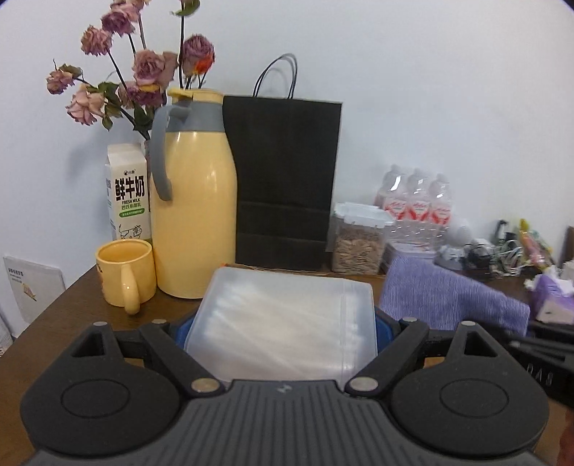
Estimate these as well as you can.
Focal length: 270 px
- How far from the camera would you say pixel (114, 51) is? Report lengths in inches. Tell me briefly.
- It's about 18.7 inches away.
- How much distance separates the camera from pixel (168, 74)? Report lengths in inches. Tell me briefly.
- Depth: 14.0 inches.
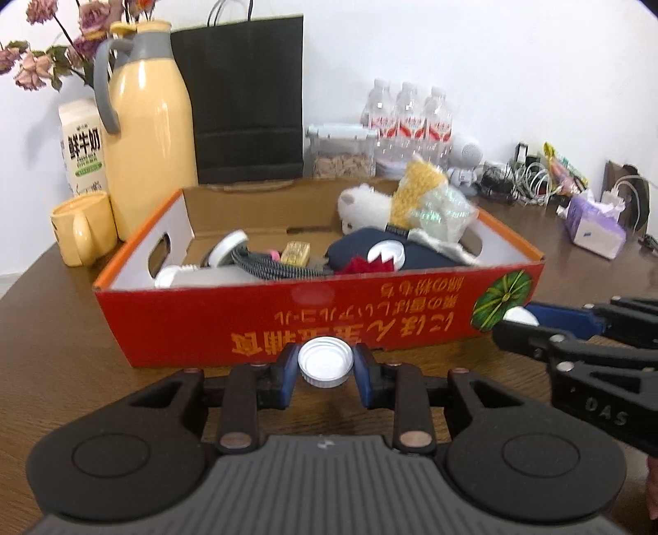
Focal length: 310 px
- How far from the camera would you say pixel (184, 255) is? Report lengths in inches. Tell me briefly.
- It's about 13.2 inches away.
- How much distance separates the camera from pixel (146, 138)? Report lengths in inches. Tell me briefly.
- Depth: 12.3 inches.
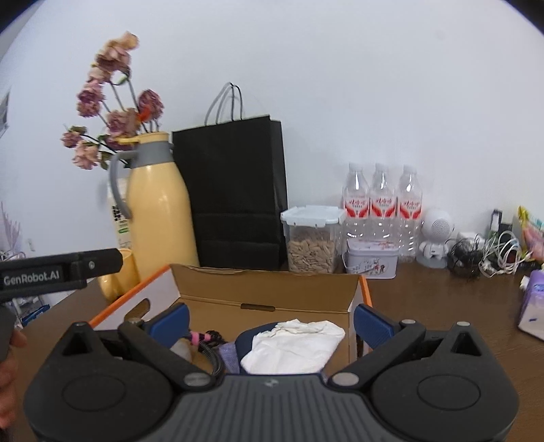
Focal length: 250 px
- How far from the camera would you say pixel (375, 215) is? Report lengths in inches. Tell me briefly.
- It's about 20.8 inches away.
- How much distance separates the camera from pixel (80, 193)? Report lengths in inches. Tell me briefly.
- Depth: 31.3 inches.
